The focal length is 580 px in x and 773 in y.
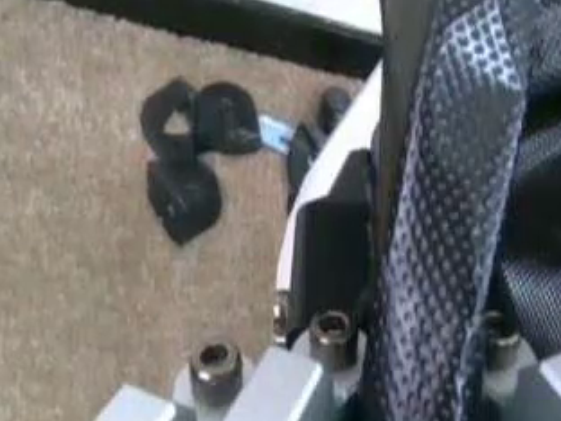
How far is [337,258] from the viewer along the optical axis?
11.7 cm

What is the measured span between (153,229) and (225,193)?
0.232ft

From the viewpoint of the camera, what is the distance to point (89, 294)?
46.2 centimetres

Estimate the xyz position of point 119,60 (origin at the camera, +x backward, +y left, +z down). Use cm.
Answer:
(-54.0, 14.5, -10.3)

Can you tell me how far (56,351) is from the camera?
0.440 metres

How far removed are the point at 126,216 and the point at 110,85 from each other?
9.7 cm

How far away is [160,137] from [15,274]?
0.148 metres

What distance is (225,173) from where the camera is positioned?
1.774 feet

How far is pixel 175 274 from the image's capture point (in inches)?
19.34

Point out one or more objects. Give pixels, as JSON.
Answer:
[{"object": "garbage bag", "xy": [448, 202]}]

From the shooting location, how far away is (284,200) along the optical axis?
21.61 inches

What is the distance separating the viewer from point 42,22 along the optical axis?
1.724ft

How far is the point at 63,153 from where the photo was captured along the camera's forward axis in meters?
0.494

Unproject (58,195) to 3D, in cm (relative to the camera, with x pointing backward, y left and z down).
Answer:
(-48.1, 17.6, -1.0)

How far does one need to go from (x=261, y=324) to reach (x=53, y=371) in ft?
0.533
